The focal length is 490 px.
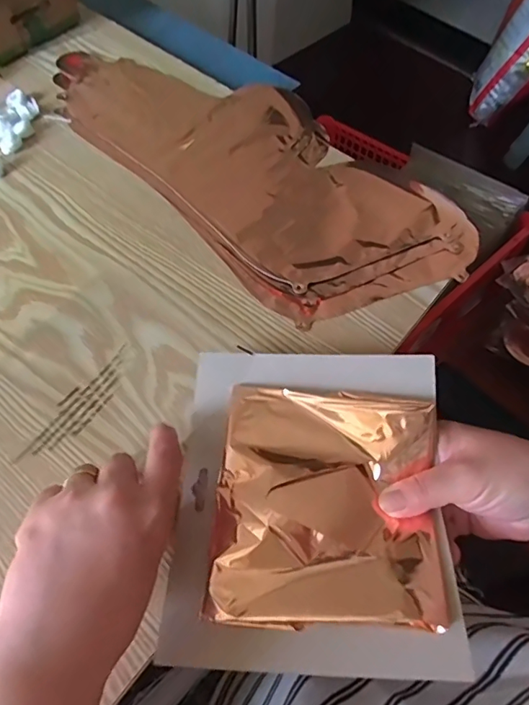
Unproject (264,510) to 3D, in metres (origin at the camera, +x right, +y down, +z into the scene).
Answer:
(0.000, 0.095, 0.293)

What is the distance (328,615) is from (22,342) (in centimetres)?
29.3

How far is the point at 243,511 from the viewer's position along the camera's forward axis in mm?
298

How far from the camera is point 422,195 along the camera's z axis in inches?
19.48

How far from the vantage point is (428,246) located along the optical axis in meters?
0.45

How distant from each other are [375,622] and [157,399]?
204 mm

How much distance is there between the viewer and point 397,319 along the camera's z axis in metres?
0.41

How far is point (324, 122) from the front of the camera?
95.2cm

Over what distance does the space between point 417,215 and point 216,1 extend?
104.0 centimetres

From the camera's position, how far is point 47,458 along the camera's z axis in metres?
0.34

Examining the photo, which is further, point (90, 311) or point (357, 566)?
point (90, 311)

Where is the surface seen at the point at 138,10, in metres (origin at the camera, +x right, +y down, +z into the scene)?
(-0.167, -0.453, 0.649)

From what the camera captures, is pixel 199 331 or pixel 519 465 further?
pixel 199 331

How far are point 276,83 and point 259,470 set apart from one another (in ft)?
1.65

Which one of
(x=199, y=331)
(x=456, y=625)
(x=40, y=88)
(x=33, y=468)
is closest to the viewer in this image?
(x=456, y=625)

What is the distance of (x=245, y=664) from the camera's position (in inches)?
10.18

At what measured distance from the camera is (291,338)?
395mm

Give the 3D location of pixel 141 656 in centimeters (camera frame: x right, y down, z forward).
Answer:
(-7.1, 17.6, 28.4)

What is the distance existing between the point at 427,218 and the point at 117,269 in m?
0.29

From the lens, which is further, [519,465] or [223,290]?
[223,290]

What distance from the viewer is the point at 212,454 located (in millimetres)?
323

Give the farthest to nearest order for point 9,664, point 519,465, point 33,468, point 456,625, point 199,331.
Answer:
point 199,331, point 33,468, point 519,465, point 456,625, point 9,664

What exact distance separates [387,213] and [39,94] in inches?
15.58
